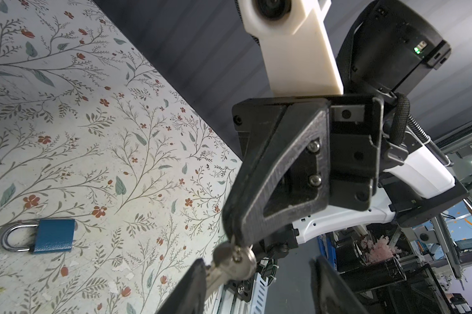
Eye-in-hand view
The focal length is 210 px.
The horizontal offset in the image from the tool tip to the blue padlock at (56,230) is 25.0 cm left.
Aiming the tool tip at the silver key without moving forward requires 1.0 cm left and 0.5 cm up.
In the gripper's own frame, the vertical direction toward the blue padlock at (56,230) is down.
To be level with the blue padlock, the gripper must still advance 13.7 cm.
